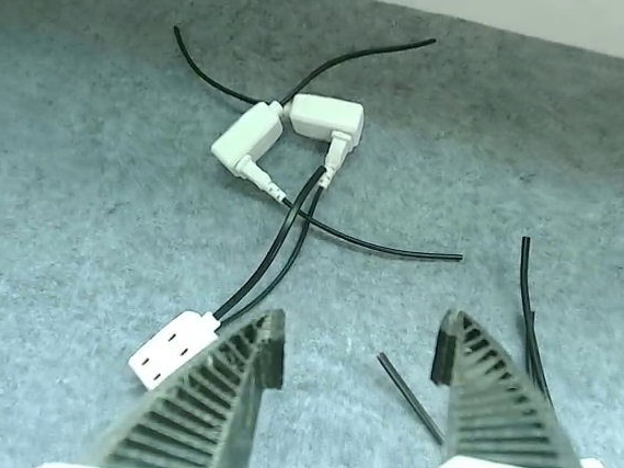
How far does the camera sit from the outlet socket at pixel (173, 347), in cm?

30.3

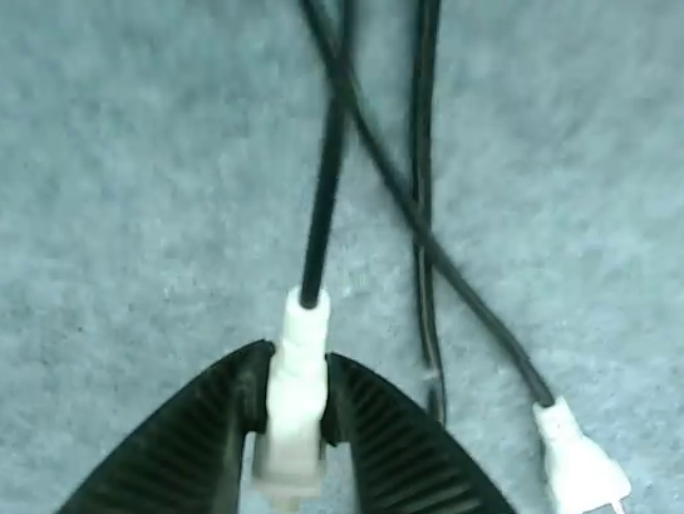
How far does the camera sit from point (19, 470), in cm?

19.3

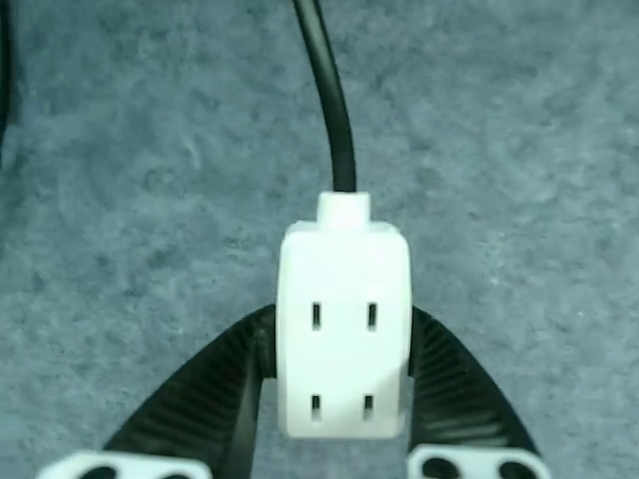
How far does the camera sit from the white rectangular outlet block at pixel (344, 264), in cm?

10.4

